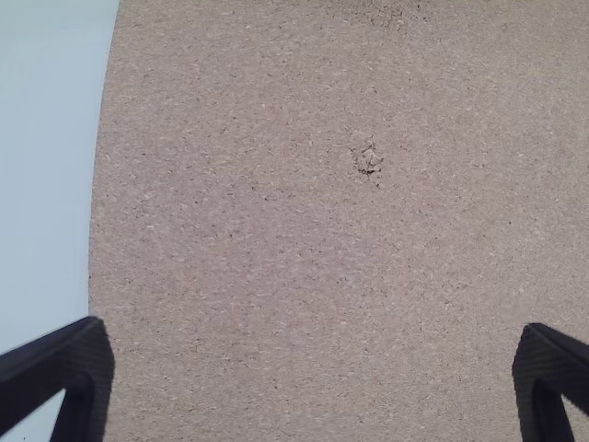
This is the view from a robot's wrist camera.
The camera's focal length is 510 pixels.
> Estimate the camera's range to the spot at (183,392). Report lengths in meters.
0.204 m from the camera.
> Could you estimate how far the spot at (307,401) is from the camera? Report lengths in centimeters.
Maybe 21.0 cm.
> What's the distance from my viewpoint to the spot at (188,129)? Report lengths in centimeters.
20.8 cm or so.
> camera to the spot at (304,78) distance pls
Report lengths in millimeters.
Around 213 mm.
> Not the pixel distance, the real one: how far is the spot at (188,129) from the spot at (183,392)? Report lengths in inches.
Approximately 4.5 in.
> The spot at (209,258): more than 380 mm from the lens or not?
no
